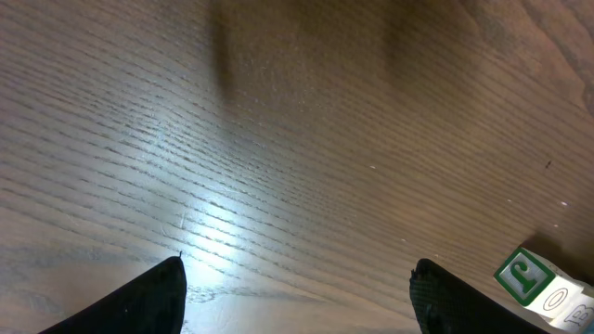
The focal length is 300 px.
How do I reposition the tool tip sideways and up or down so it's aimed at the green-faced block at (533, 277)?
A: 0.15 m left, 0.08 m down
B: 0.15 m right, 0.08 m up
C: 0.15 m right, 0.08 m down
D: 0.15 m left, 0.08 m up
C: 0.15 m right, 0.08 m down

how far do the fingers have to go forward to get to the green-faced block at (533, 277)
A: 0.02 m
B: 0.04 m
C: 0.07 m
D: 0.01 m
C: 0.07 m

